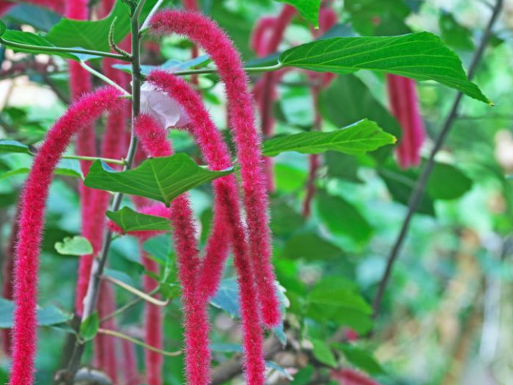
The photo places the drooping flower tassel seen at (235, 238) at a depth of 79.1 cm.
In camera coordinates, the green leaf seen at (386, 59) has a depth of 85.8 cm.
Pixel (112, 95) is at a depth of 84.2 cm.
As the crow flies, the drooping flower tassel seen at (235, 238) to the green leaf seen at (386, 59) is 18.8 cm.
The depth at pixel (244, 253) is 79.0 cm.
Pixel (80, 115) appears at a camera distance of 82.6 cm.
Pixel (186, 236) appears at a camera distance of 82.4 cm.
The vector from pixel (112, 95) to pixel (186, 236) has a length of 11.7 cm.
